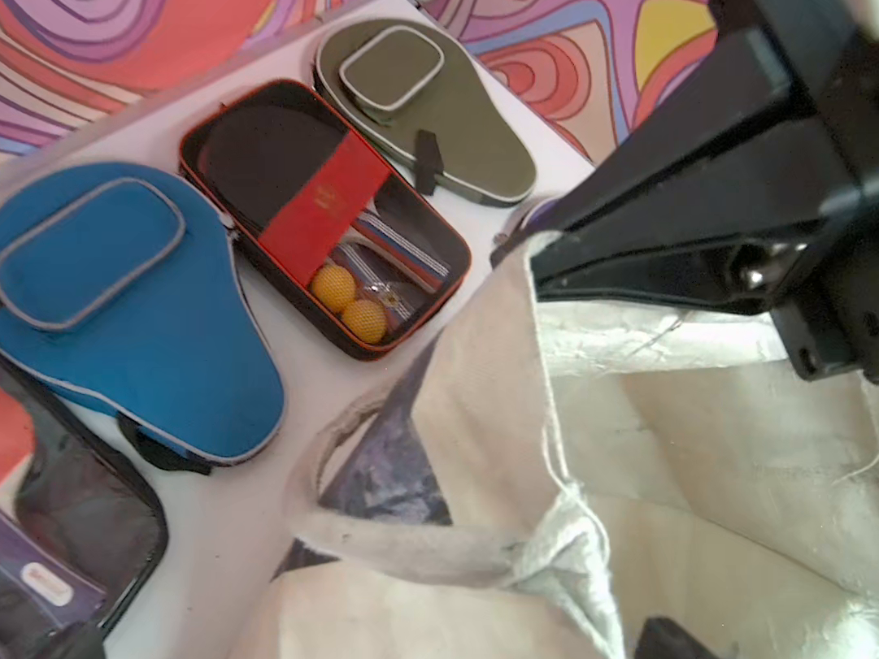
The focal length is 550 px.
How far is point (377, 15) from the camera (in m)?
0.709
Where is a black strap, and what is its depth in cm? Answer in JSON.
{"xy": [163, 458], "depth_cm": 41.6}
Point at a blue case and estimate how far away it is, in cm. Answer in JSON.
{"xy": [104, 292], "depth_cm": 43.0}
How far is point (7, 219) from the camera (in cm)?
44.2
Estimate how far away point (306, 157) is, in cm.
54.2
